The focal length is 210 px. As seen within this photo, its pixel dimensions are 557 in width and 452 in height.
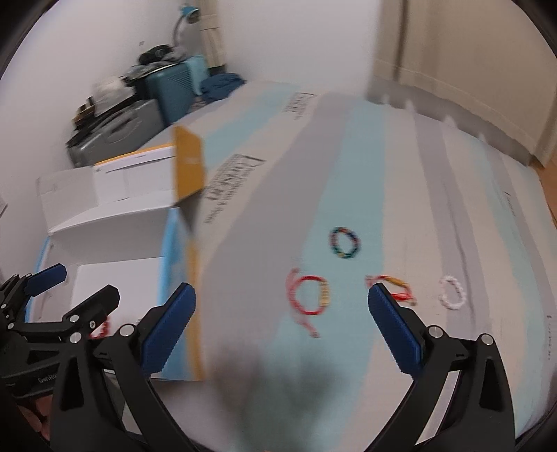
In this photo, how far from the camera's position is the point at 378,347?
26.1 cm

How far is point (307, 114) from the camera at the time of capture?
2.571 feet

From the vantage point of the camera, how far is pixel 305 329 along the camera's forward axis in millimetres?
285

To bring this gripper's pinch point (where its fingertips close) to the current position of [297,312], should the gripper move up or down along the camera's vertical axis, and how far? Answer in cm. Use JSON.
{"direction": "down", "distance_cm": 9.1}

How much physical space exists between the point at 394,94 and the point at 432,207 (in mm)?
760

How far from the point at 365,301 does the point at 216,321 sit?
0.234 meters

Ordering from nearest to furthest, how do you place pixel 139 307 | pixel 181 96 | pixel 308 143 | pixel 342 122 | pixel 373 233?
pixel 139 307, pixel 373 233, pixel 308 143, pixel 342 122, pixel 181 96

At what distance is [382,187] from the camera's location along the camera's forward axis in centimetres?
50.5

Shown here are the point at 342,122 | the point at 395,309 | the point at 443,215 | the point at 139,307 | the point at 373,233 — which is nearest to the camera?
the point at 395,309

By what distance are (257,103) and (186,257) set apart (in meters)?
0.829

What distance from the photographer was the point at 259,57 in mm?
906

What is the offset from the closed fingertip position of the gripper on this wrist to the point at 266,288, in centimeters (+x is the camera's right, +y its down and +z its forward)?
(-3.0, 6.1, 19.8)

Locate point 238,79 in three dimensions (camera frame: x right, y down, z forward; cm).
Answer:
(-25.6, -81.5, 96.6)

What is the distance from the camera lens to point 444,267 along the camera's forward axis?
13.60 inches

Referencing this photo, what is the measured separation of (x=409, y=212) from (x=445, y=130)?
711 mm

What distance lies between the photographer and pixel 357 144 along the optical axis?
2.109 feet

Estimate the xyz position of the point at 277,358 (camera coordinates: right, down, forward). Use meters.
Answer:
(-0.010, 0.185, 0.260)

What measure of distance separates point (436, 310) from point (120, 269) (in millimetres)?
602

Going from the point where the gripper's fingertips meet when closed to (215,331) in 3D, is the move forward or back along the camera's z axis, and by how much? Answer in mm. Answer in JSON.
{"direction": "forward", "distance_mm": 152}

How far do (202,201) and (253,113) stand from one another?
0.535m

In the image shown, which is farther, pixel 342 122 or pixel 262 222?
pixel 342 122

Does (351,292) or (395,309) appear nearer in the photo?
(395,309)

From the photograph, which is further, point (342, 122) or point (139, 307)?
point (342, 122)

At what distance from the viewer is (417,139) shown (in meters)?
0.689

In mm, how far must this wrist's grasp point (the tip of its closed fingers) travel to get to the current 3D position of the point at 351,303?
224

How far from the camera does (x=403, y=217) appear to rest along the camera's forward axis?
17.28 inches

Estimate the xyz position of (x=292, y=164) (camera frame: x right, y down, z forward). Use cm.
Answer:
(2.0, -16.8, 55.9)
